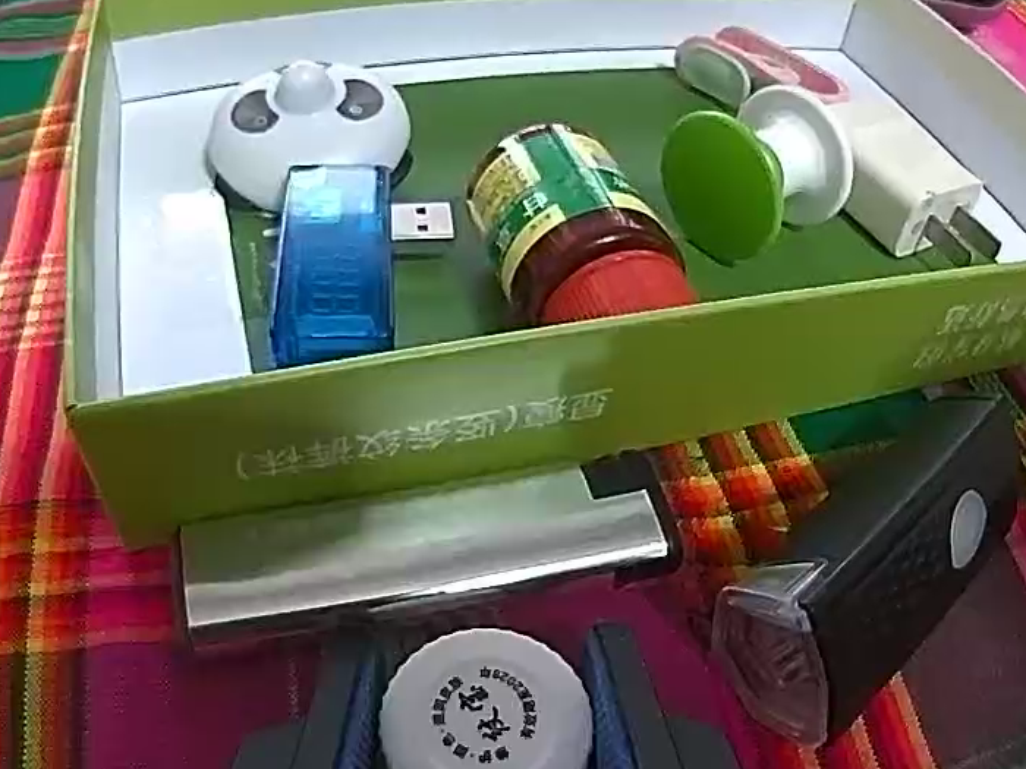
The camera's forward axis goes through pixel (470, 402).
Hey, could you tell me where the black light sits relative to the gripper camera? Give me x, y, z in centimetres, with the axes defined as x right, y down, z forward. 5.7, 2.3, 11.7
